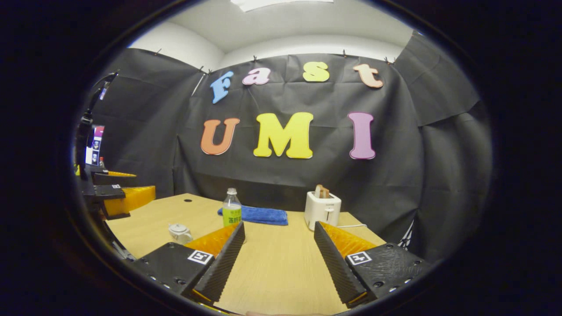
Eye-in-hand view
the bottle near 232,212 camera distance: 38.8 centimetres
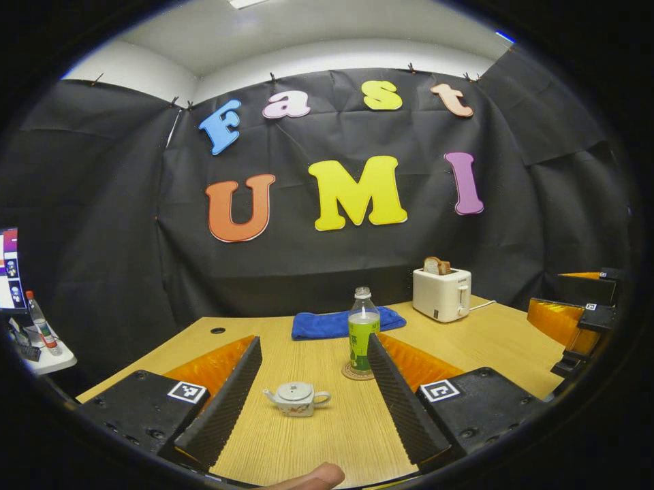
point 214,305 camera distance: 78.1 centimetres
